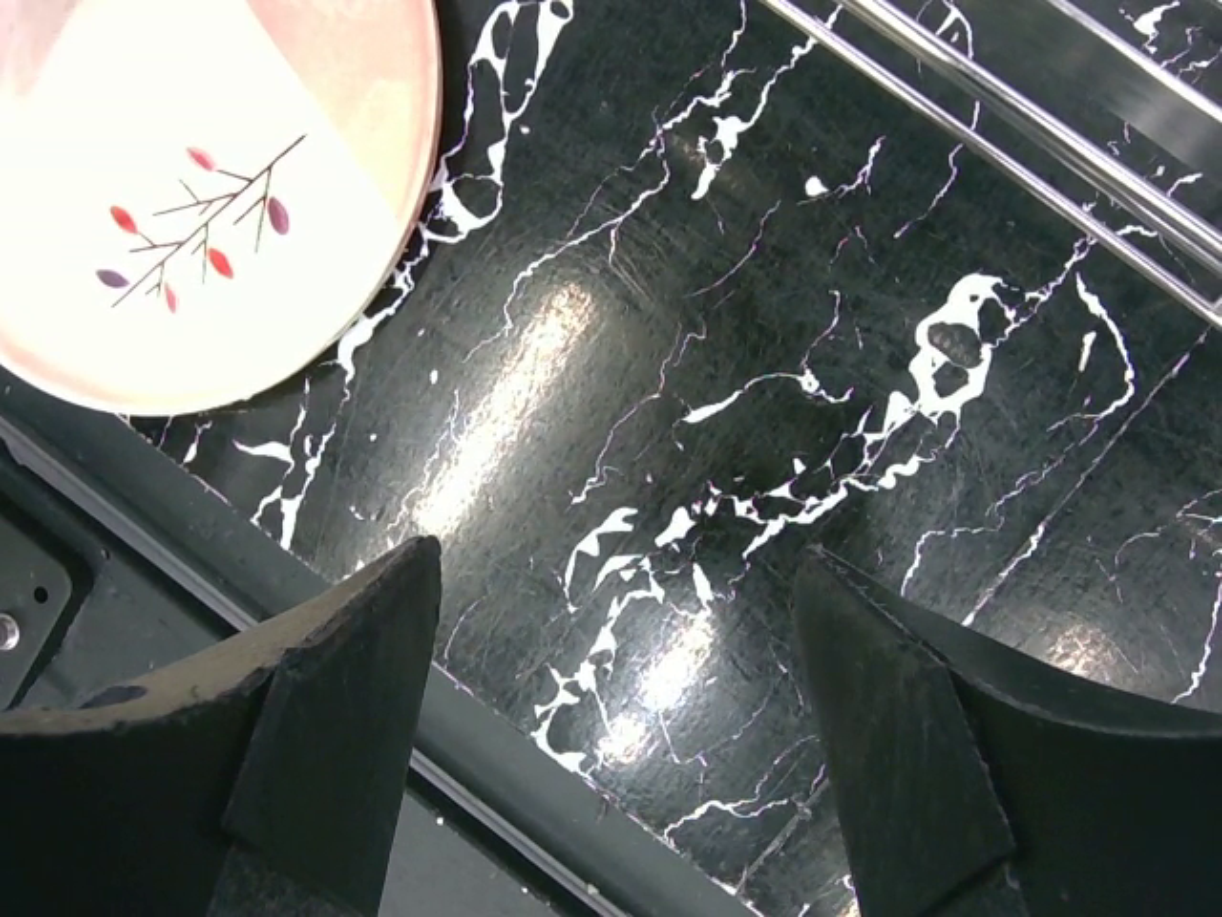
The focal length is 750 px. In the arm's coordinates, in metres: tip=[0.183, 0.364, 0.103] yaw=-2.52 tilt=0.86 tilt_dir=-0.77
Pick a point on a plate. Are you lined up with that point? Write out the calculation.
Plate: at (218, 161)
Going straight down, the gripper lands at: (670, 520)
Offset right in the image ~ -0.149 m
Offset up in the image ~ 0.120 m
Image right, in the arm's axes = (cos(yaw), sin(yaw)) = (cos(-2.52), sin(-2.52)) = (-0.813, -0.582)
Image up, in the arm's axes = (-sin(yaw), cos(yaw)) = (0.582, -0.813)
Move = offset right * image right + offset up * image up = -0.149 * (-0.813, -0.582) + 0.120 * (0.582, -0.813) = (0.191, -0.011) m
New position = tip + move = (0.183, 0.364) + (0.191, -0.011) = (0.374, 0.353) m
Distance to move = sqrt(0.191**2 + (-0.011)**2) = 0.191 m
Lined up (within 0.02 m)? 0.191 >= 0.02, so no
